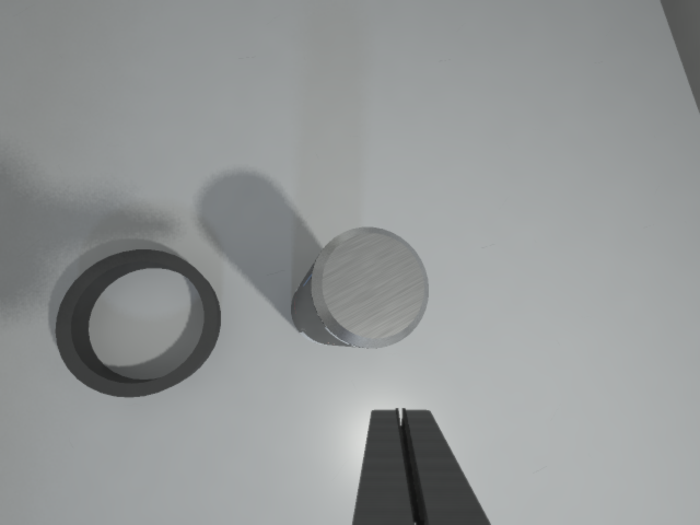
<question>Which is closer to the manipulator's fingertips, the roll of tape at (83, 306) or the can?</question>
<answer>Pretty sure it's the can.</answer>
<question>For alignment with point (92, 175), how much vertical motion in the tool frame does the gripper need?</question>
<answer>Should be 4.3 centimetres up.</answer>
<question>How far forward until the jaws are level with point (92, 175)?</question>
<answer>19.0 centimetres ahead.</answer>
